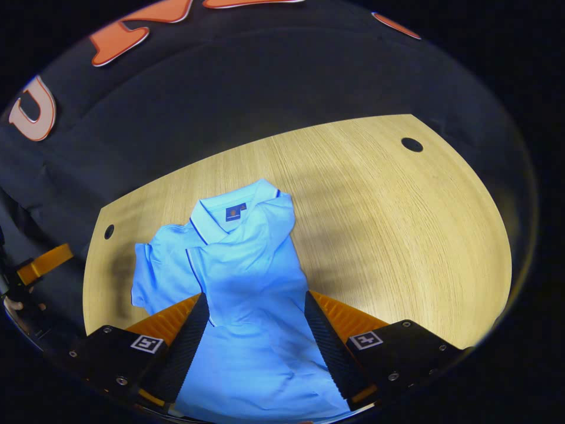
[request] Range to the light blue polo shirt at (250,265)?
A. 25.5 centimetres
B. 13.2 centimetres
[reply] A. 25.5 centimetres
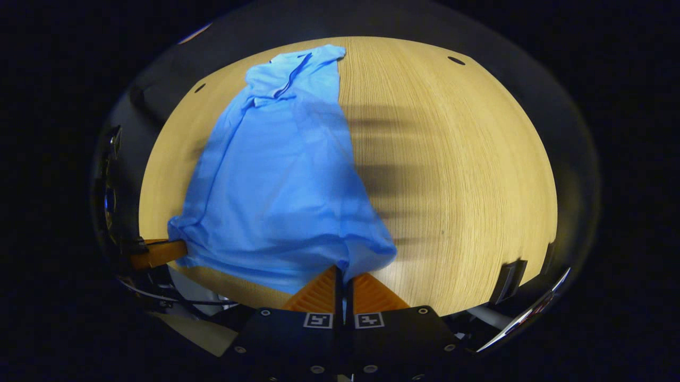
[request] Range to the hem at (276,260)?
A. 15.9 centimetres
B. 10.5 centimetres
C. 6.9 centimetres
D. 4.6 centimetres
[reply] A. 15.9 centimetres
